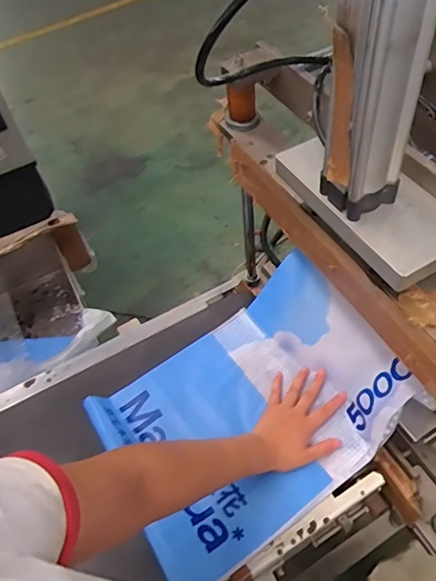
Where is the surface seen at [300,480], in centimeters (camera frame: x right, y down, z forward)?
(11.7, 26.4, 68.3)

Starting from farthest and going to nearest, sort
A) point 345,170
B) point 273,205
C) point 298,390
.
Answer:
point 298,390 > point 273,205 > point 345,170

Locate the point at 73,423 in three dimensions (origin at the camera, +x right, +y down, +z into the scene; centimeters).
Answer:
(-21.8, 20.1, 75.5)

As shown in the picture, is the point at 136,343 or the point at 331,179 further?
the point at 136,343

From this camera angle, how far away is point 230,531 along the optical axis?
0.648 metres

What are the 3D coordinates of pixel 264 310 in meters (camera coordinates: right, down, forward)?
(0.079, 0.034, 0.811)

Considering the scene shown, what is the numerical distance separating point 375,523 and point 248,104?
877mm

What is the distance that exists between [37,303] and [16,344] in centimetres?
11.1

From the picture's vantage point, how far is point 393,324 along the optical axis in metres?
0.510

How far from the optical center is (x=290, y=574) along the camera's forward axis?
3.316ft

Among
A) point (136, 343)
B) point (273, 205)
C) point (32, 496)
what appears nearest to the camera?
point (32, 496)

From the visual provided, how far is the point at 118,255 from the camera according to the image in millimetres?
2089

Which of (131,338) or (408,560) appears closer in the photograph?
(131,338)

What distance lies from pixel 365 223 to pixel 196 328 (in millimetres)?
414

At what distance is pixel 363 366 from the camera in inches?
28.37

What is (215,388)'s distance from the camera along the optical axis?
2.484 ft

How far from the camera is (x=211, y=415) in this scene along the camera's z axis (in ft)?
2.415

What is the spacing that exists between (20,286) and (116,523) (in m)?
0.786

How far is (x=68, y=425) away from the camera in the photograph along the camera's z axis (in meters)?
0.755

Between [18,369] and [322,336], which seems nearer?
[322,336]

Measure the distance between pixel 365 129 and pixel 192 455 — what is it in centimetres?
38.7

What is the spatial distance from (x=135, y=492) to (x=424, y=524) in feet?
1.665

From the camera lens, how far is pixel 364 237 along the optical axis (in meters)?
0.478
